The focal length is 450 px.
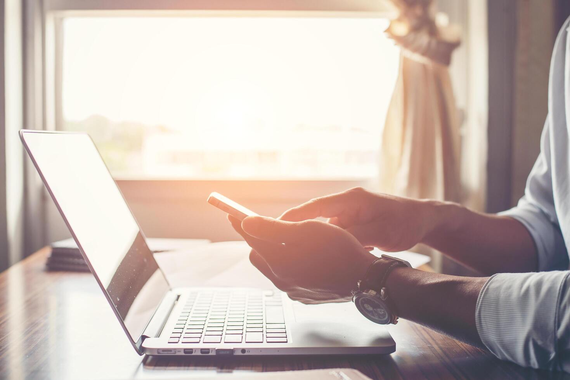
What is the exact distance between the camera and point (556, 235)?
824 millimetres

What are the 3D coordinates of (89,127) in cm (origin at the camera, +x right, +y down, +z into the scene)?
(-68, -22, 157)

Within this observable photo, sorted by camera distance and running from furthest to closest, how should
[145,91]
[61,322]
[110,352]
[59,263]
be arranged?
[145,91] > [59,263] > [61,322] > [110,352]

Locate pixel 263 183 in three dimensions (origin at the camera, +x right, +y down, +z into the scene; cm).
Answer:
(-7, -2, 148)

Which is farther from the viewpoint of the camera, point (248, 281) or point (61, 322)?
point (248, 281)

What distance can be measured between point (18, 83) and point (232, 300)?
115 cm

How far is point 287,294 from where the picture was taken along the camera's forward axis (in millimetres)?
637

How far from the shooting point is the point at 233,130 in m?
1.56

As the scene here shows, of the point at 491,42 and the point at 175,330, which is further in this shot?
the point at 491,42

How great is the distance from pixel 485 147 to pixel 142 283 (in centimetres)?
110

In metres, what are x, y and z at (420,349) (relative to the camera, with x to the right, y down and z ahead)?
(0.16, 0.19, 0.53)

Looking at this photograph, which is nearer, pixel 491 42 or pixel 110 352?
pixel 110 352

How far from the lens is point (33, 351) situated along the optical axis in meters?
0.53

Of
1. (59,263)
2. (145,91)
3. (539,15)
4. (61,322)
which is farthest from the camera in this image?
(145,91)

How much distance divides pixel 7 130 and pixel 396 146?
1.15 m

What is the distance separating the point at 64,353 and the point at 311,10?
1281mm

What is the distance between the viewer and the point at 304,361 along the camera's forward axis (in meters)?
0.49

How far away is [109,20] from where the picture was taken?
60.7 inches

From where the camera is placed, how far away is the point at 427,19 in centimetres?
132

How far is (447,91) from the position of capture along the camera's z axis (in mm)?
1354

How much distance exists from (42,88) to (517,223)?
1.46 m

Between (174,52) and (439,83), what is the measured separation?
0.88 m

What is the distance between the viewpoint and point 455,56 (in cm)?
149
